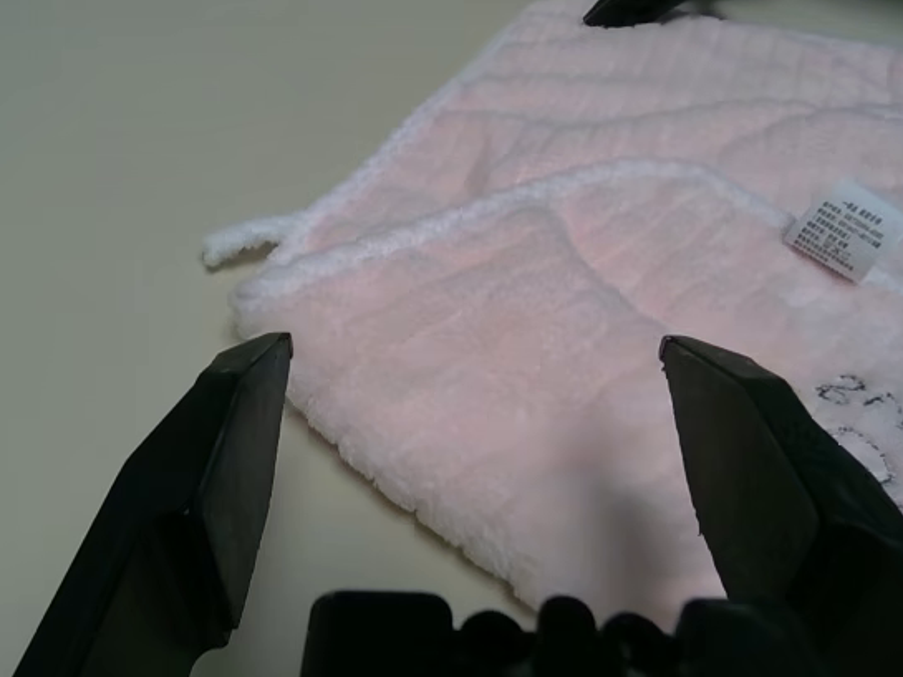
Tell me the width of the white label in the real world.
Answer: 2.8 cm
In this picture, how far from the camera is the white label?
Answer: 21.7 cm
